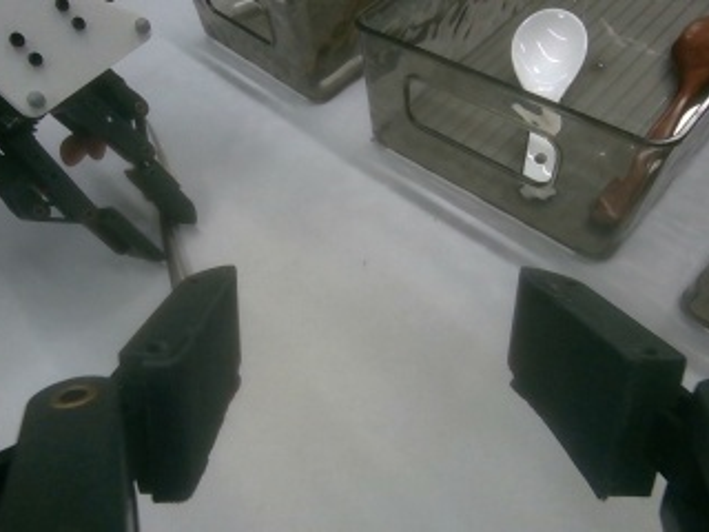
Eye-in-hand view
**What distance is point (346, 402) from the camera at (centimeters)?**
Around 21.3 cm

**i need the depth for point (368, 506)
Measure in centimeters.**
Around 19.0 cm

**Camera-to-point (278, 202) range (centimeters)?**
Around 28.2 cm

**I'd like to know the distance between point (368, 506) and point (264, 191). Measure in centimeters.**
Around 18.1 cm

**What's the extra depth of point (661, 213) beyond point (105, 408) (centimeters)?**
Around 18.4 cm

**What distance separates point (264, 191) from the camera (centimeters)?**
Around 28.8 cm

